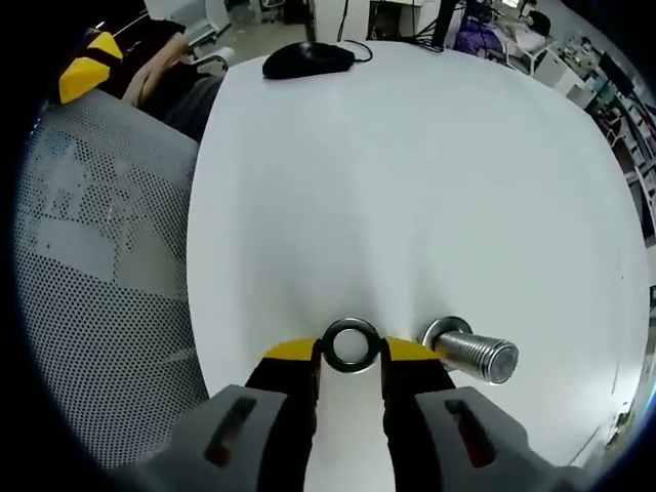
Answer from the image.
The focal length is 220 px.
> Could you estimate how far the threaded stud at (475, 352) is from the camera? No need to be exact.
~7 centimetres
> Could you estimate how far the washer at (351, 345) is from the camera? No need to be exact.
~12 centimetres
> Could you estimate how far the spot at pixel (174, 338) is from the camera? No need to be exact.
~13 centimetres
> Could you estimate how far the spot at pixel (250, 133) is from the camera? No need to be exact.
~17 centimetres
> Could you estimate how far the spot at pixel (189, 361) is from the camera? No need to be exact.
~13 centimetres
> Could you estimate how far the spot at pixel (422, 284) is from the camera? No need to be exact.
~13 centimetres
